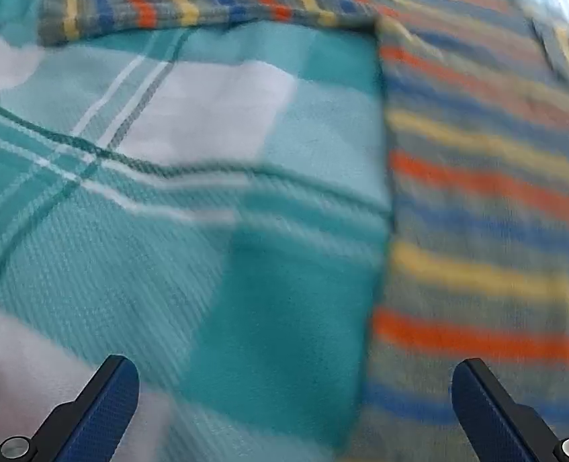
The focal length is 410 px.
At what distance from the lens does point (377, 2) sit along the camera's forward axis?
0.923 feet

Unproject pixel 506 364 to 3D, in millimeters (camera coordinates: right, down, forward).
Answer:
(83, 49, 133)

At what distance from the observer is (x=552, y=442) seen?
0.214ft

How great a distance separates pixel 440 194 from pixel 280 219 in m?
0.07

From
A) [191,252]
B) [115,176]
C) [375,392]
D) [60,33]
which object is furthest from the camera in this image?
[60,33]

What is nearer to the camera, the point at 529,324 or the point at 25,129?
the point at 529,324

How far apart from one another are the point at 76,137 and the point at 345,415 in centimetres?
17.4

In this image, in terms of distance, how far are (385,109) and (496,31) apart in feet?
0.57

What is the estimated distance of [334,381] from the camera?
12.6 cm

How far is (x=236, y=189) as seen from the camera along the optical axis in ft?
0.55

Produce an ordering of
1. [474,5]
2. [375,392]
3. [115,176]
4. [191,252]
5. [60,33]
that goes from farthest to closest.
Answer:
[474,5], [60,33], [115,176], [191,252], [375,392]

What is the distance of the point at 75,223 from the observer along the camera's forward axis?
5.89 inches

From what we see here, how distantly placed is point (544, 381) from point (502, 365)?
2.1 centimetres

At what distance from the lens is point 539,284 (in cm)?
15.2

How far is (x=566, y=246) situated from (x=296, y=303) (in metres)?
0.13

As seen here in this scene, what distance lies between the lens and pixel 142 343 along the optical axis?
0.12 m

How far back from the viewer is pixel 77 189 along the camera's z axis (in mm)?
163

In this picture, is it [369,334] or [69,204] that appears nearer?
[369,334]

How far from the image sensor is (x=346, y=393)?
0.12 meters

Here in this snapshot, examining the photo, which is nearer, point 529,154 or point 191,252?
point 191,252

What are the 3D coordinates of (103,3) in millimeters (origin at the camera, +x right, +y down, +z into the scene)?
(-136, -172, 256)

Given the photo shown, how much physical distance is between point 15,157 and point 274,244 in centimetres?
13.1

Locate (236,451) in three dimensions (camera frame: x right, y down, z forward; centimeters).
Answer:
(-1.5, 6.5, 11.0)
